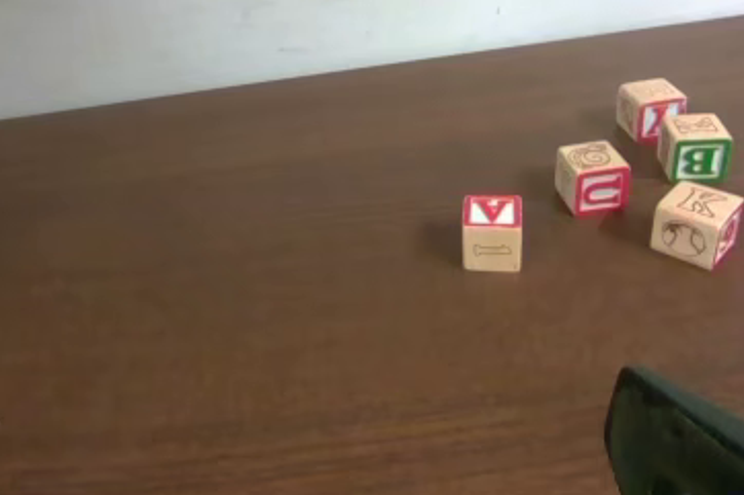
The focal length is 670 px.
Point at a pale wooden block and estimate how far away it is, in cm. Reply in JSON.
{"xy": [650, 99], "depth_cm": 43.3}
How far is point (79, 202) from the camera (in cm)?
50.4
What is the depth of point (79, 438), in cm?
31.2
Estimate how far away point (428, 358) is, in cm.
32.0
